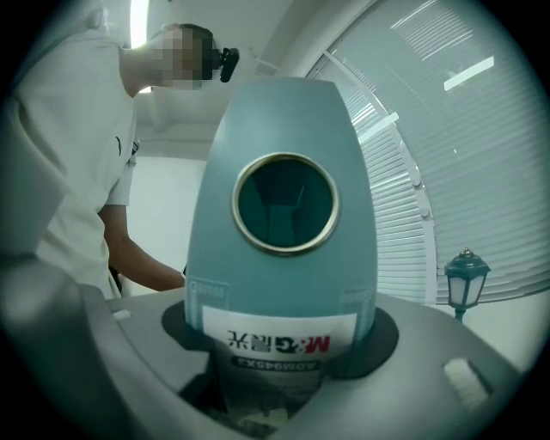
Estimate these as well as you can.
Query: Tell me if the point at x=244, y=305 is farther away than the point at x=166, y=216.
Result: no
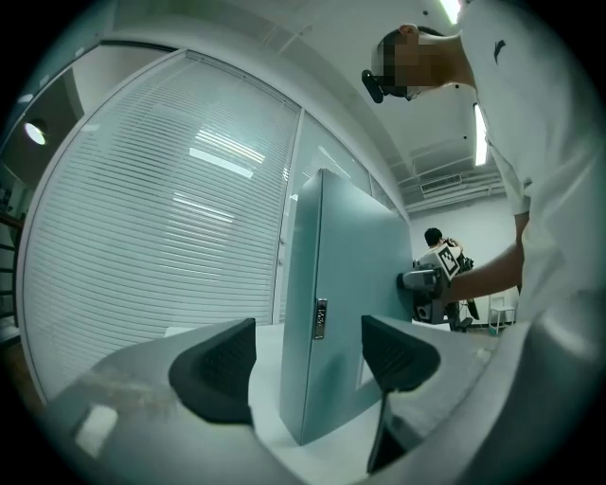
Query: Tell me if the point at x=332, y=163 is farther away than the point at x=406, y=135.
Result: no
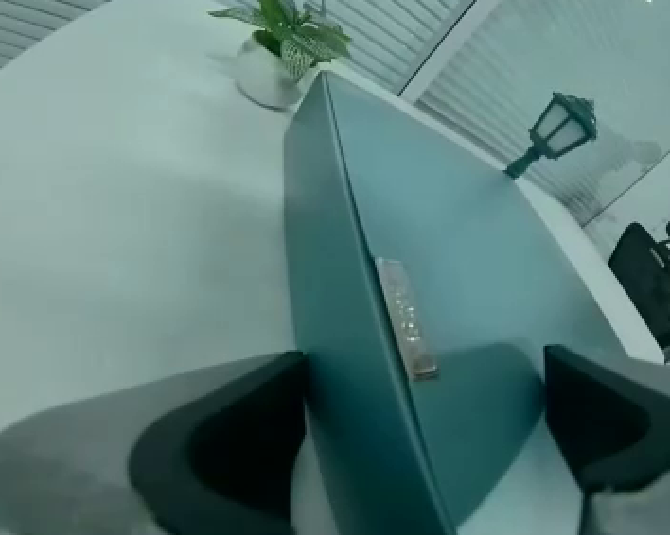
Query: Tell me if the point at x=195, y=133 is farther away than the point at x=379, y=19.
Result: no
